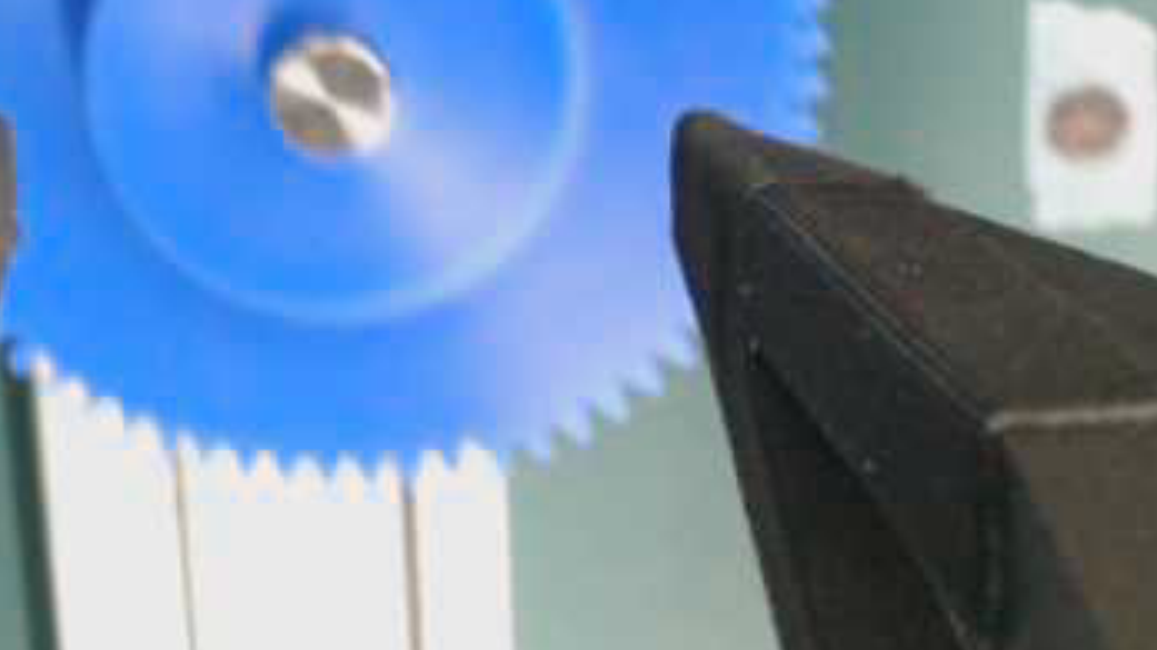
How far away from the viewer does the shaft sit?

around 21.3 centimetres

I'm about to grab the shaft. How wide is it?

around 1.2 centimetres

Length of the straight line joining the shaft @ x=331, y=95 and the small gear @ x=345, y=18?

around 0.8 centimetres

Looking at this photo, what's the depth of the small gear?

around 21.4 centimetres

